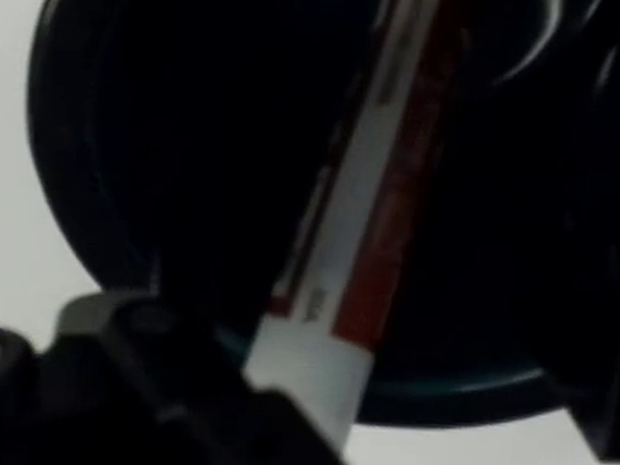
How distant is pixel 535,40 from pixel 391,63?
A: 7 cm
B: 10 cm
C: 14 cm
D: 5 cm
A

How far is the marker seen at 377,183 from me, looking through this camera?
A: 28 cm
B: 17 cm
B

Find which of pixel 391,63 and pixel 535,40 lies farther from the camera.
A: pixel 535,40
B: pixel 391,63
A

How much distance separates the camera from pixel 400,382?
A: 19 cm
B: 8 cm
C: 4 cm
A

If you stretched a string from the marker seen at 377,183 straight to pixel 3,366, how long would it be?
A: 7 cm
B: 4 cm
A

